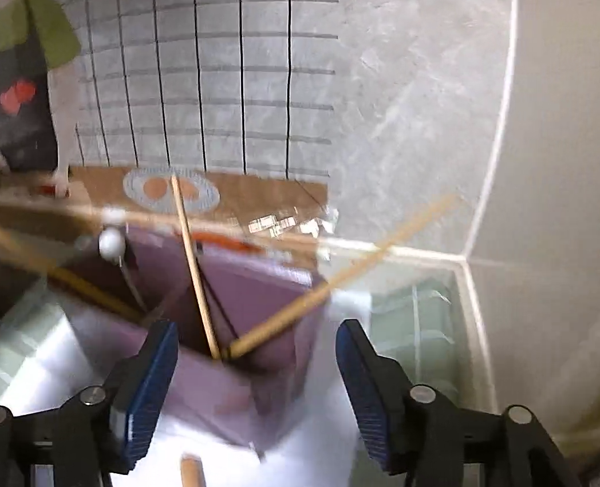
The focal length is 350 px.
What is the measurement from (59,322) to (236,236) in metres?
0.210

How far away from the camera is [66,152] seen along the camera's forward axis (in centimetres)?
34.4

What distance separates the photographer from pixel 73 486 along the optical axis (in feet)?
0.137

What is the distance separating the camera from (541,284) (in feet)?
0.599

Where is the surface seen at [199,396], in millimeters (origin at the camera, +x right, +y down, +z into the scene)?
(-59, 94, 194)

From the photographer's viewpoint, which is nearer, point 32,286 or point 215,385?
point 215,385

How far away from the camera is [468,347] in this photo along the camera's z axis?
254 mm

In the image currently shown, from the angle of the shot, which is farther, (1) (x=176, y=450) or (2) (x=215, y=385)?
(1) (x=176, y=450)

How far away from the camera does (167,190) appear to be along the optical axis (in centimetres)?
35.1

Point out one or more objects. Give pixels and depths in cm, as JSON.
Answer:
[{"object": "white mat", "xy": [303, 470], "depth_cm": 21.4}, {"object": "upright chopstick", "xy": [194, 269], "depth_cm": 23.4}, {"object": "purple holder", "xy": [252, 304], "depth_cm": 24.1}]

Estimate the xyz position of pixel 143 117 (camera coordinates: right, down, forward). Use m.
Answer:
(-0.152, -0.125, 0.308)

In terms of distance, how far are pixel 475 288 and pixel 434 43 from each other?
0.213 m

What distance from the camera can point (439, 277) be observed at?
0.336 meters

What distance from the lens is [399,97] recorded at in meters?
0.263

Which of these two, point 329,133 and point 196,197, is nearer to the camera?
point 329,133

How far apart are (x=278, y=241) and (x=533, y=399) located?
0.880ft

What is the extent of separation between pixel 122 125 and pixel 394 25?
0.907ft

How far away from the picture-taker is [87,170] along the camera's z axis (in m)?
0.355
